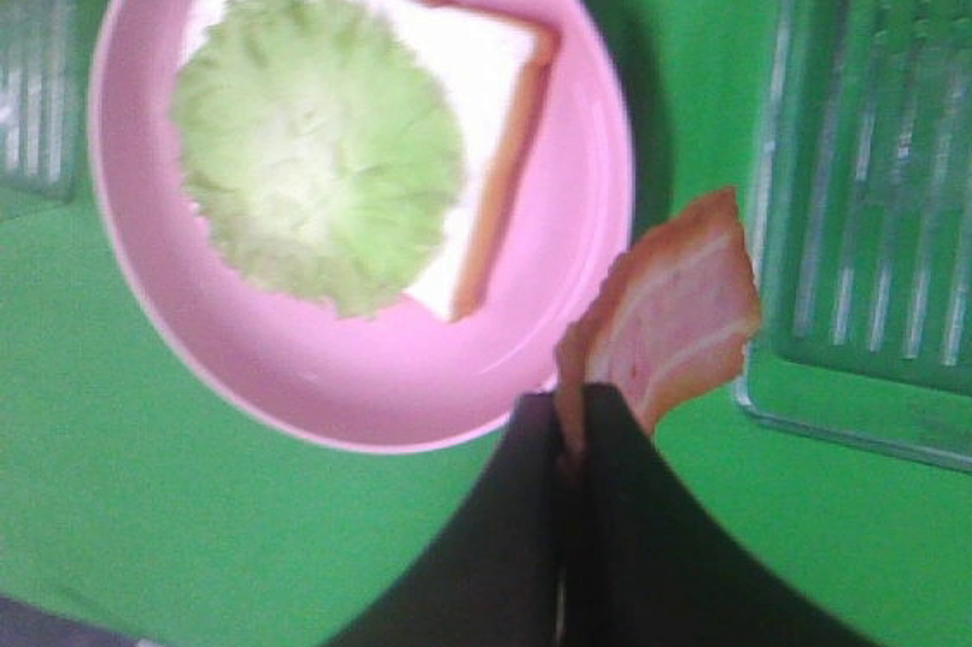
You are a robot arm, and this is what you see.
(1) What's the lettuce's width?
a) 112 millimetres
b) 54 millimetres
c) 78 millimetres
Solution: a
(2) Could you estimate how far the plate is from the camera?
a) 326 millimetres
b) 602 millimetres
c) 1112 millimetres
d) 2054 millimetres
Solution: a
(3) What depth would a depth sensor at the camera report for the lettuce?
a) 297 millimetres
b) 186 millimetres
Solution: a
